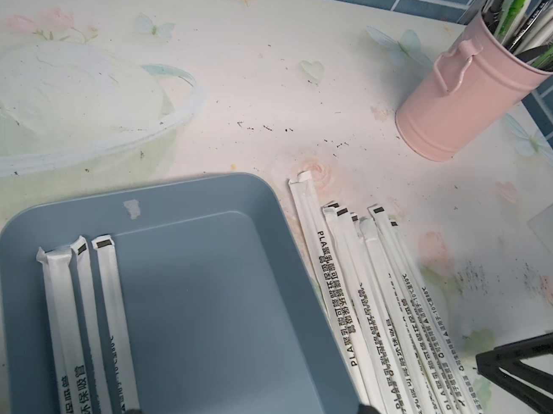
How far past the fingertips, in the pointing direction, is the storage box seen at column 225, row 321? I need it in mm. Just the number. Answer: 109
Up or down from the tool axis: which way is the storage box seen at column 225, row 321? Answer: down
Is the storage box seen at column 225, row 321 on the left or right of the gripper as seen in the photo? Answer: left
